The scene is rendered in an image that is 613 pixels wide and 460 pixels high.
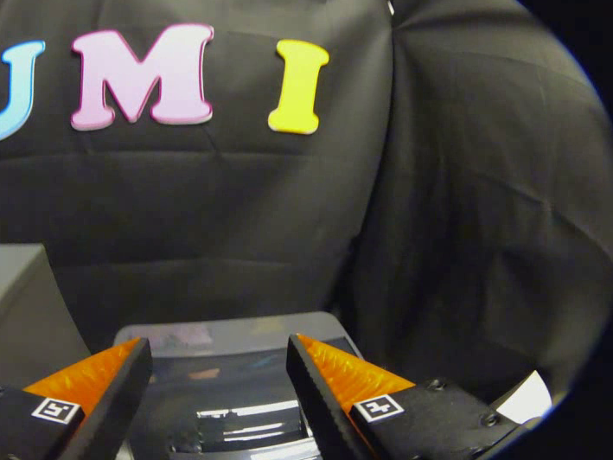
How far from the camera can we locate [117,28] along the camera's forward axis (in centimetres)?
34.8

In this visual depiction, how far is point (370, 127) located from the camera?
824 millimetres

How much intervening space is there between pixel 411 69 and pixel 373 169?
0.436 m

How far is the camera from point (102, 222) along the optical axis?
0.539m

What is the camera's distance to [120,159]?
505 mm

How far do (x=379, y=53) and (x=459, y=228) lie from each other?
0.674 metres

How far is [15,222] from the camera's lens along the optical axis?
40.2 cm

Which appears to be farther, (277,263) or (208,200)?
(277,263)

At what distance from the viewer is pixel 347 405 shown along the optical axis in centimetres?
8.3

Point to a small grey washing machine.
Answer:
(228, 426)

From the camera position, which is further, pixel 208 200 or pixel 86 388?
pixel 208 200

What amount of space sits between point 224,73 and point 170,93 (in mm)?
141

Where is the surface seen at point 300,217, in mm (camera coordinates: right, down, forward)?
(-17, -42, 820)

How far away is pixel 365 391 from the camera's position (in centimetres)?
9.2

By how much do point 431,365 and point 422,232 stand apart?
46.9cm

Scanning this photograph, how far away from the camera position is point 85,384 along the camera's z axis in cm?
6.7

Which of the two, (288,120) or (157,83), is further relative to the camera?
(288,120)

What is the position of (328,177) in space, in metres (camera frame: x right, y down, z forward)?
(0.072, -0.174, 0.814)
